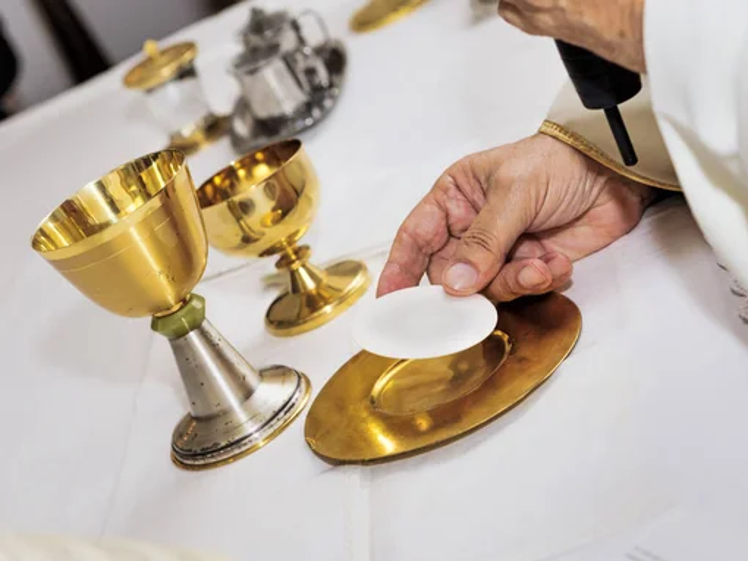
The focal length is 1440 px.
Is the camera more than 52 in away from the gold chalice @ (x=159, y=279)? Return a boolean.

false

Is the camera more than 60 in away from the white wafer on plate? Return a boolean.

false

Is the camera more than 20 in away from the silver tray? Return a boolean.

true

Is the camera more than 10 in away from the black microphone? Return a boolean.

true

Is the camera more than 30 in away from pixel (x=742, y=66)? Return a boolean.

false

Is the camera more than 80 in away from pixel (x=302, y=322)? Return a boolean.

false

What's the distance from my viewpoint to pixel (x=739, y=422)?

That's 24.1 in.

What depth would a depth sensor at the camera report for pixel (x=499, y=504)?

24.9 in from the camera.

